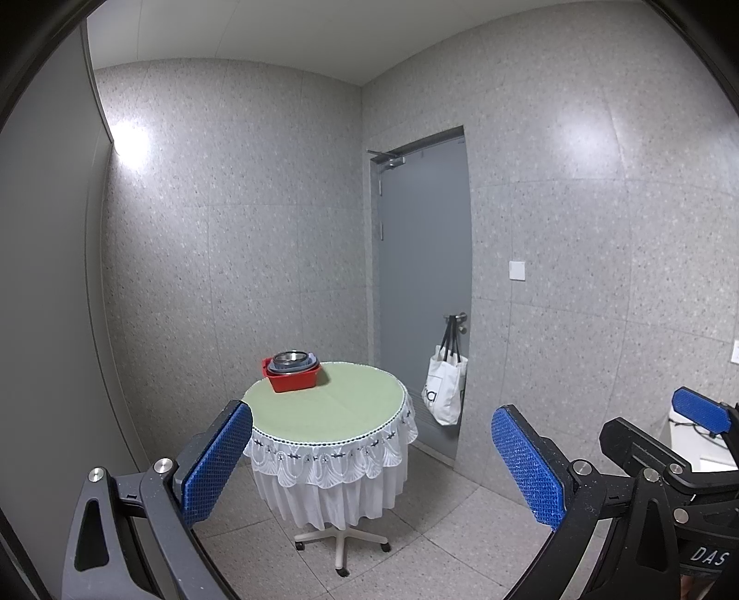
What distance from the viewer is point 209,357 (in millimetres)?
1513

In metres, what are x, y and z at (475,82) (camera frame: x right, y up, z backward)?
(0.583, 1.318, -1.111)

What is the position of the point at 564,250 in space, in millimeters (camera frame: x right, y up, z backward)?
(835, 287, -1006)

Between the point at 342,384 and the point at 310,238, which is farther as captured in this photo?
the point at 310,238

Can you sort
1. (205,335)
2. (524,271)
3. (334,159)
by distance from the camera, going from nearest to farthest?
(524,271) < (205,335) < (334,159)

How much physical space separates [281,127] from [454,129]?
1105 millimetres

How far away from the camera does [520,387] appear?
1275 millimetres

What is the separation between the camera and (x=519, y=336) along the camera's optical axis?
1263mm

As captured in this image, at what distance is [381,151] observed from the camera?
1869mm

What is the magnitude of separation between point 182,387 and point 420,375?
159.1cm

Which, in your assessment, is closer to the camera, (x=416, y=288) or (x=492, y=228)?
(x=492, y=228)

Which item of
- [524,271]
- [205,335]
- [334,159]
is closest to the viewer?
[524,271]

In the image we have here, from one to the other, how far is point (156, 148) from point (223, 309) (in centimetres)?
109.1

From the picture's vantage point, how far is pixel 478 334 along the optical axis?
4.801 feet

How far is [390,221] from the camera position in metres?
2.014

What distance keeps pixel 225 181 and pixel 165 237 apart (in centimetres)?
48.6

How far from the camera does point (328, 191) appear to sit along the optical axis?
184.4cm

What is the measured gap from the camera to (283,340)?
1.825m

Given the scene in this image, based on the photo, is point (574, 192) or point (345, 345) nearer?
point (574, 192)

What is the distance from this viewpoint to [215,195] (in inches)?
53.95

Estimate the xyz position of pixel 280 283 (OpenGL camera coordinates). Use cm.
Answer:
(-58.4, 21.6, -174.9)

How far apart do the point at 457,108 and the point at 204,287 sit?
5.952 feet

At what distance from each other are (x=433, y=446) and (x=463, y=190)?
171.8 centimetres
